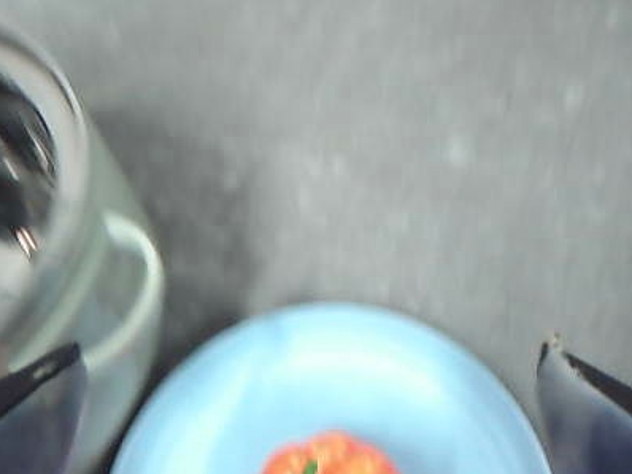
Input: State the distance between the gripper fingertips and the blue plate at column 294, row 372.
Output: 24.4 centimeters
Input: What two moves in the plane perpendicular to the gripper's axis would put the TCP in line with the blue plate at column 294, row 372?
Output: left: 0.9 centimeters / down: 13.4 centimeters
